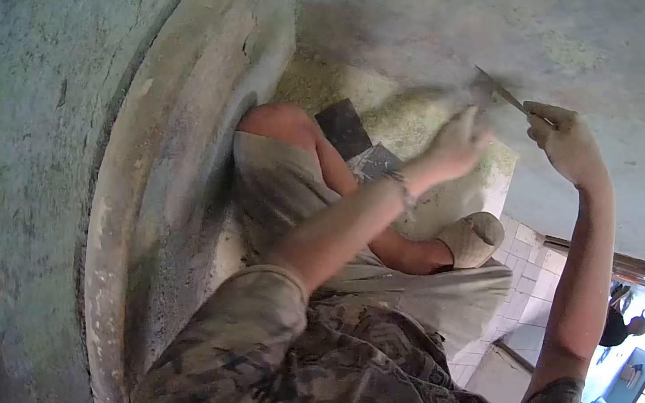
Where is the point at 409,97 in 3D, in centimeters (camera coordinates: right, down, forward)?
(18.1, -22.4, 53.5)

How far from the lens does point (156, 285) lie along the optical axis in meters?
0.264

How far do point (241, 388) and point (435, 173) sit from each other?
0.957ft

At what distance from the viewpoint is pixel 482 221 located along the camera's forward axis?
49.7 centimetres

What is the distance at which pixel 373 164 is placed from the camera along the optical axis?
21.34 inches

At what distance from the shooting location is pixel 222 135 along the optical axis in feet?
1.128

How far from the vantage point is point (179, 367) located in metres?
0.142

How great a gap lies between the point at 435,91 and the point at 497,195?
29.9 cm

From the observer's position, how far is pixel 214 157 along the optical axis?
0.345 metres

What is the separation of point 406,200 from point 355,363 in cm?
19.5

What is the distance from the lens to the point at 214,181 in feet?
1.253

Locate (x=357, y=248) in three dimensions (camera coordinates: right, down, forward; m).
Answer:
(0.043, 0.059, 0.337)

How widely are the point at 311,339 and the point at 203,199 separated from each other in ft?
0.762

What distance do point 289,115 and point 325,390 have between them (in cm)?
35.5

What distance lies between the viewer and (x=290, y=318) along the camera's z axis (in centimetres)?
23.1

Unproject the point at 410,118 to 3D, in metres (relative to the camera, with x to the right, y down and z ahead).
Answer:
(0.185, -0.179, 0.547)

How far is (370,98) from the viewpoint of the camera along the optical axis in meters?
0.541
